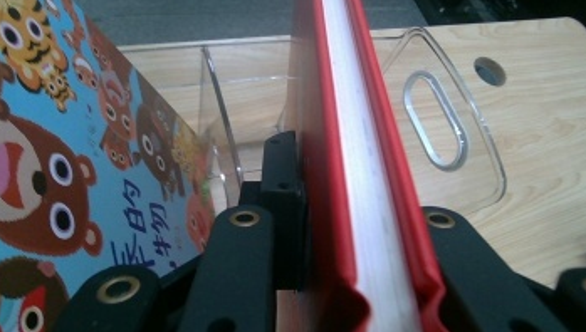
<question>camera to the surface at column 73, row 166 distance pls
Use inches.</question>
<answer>The depth of the surface at column 73, row 166 is 5.1 inches.</answer>
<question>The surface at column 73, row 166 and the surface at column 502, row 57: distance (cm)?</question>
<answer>The real-world distance between the surface at column 73, row 166 and the surface at column 502, row 57 is approximately 56.5 centimetres.</answer>
